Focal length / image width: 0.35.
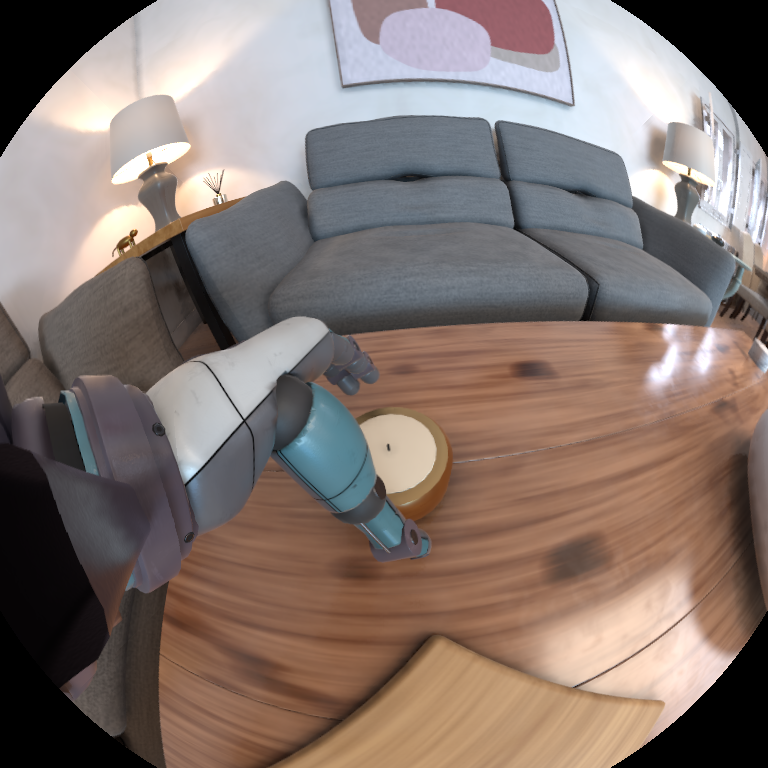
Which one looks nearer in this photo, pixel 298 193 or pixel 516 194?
pixel 516 194

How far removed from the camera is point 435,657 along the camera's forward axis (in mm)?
118

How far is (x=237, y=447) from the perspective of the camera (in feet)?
0.220

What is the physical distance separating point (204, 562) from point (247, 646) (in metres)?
0.100

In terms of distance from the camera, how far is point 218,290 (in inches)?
22.60

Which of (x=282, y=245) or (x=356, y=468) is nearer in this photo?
(x=356, y=468)

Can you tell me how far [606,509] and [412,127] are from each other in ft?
4.619

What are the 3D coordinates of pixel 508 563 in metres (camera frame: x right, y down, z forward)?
(0.106, 0.153, 0.177)

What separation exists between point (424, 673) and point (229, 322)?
2.628 feet

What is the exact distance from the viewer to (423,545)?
146mm

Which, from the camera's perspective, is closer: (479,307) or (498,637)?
(498,637)

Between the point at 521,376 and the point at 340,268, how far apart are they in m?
0.515

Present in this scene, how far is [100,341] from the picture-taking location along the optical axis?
37.6 centimetres

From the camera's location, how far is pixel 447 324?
638mm

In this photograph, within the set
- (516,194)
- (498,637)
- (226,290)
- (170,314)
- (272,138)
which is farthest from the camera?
(170,314)

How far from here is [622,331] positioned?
0.383 metres

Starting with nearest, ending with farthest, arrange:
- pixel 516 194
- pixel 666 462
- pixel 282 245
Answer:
1. pixel 666 462
2. pixel 282 245
3. pixel 516 194

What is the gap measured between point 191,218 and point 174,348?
0.436 metres

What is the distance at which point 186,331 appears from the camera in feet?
4.905

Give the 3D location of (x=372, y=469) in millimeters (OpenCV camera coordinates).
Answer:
(-5, 39, 117)

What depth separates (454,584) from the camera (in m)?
0.173

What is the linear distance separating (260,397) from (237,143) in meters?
1.783

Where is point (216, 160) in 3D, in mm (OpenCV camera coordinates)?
(-982, -1310, 962)
